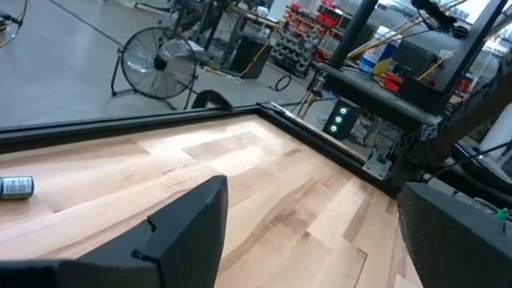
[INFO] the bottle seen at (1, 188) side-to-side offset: 254 millimeters to the left
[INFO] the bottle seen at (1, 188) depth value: 295 millimeters
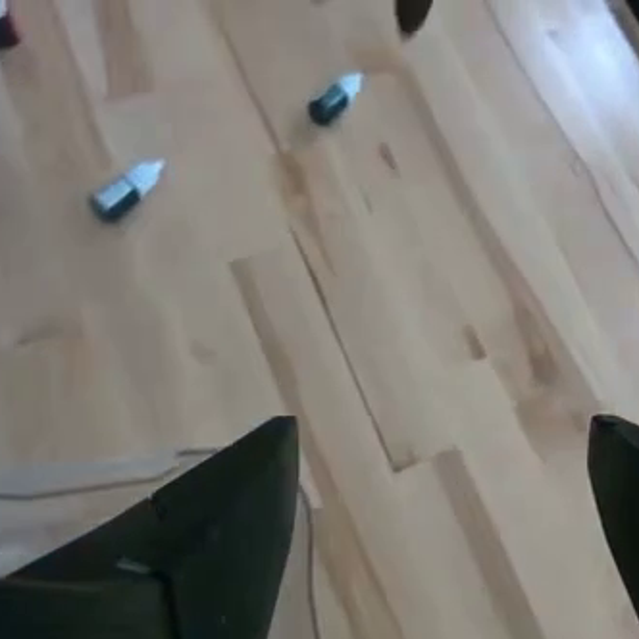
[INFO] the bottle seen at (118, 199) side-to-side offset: 173 millimeters to the left
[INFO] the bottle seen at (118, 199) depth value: 358 millimeters
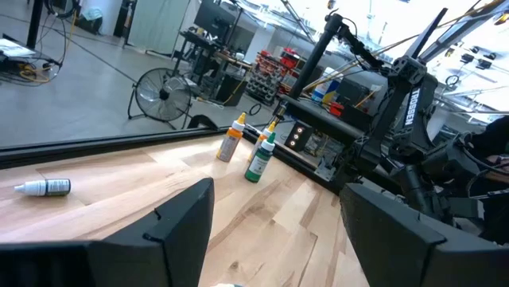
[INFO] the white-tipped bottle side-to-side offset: 252 millimeters to the left
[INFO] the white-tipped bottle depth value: 296 millimeters
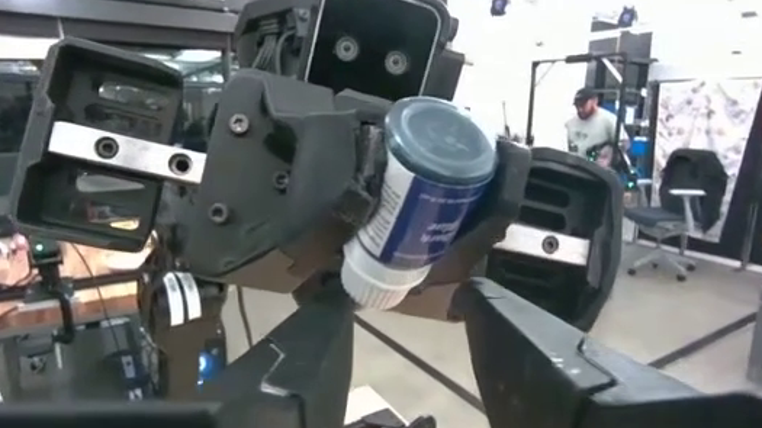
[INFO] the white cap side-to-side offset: 10 millimeters to the left
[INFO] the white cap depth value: 88 millimeters
